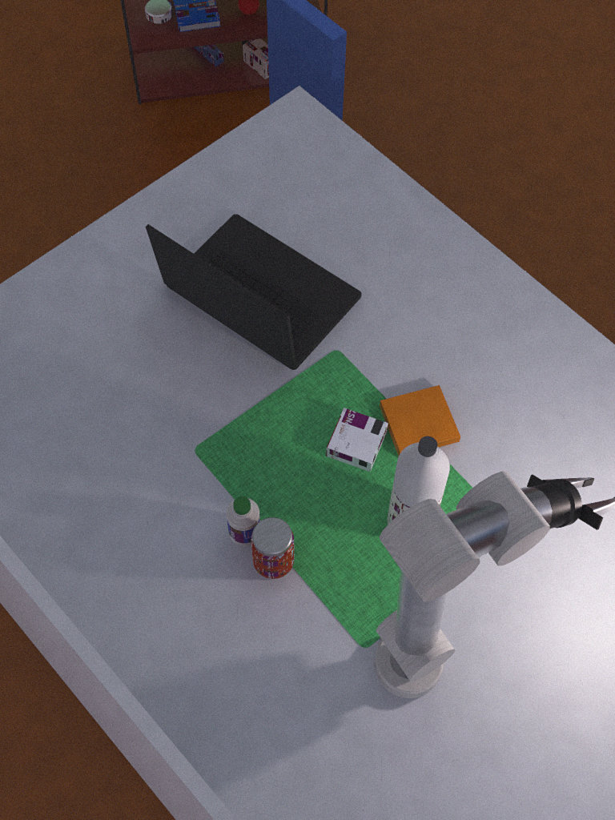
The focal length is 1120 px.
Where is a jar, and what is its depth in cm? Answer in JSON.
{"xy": [272, 548], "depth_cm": 191.2}
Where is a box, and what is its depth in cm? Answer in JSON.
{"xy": [356, 440], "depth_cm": 210.6}
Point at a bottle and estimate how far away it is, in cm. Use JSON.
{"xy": [242, 520], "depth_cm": 195.9}
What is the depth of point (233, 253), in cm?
234.6
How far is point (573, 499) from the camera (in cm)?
161.4
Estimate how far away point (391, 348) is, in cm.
225.0
